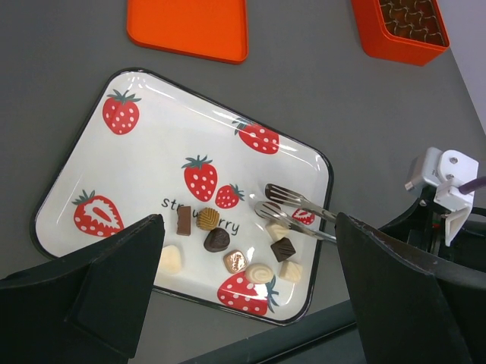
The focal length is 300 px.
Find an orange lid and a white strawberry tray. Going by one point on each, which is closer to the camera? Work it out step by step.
Orange lid: at (208, 29), depth ~ 47.2 cm
White strawberry tray: at (149, 128), depth ~ 39.6 cm
Depths: 39.6 < 47.2
Closer: white strawberry tray
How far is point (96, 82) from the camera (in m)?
0.390
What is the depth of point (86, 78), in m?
0.386
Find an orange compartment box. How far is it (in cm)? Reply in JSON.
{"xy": [400, 30], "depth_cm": 59.0}
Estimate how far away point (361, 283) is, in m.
0.114
